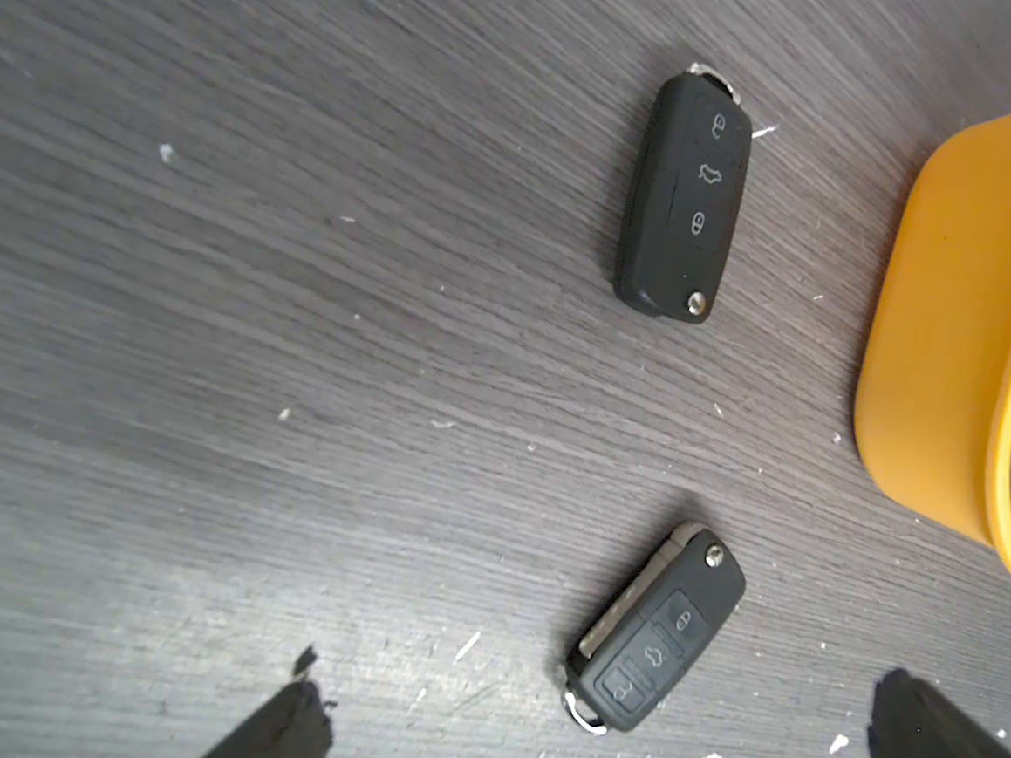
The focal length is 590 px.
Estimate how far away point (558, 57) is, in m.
0.161
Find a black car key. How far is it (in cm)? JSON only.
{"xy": [645, 641], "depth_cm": 17.9}
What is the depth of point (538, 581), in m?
0.179
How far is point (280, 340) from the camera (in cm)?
13.9
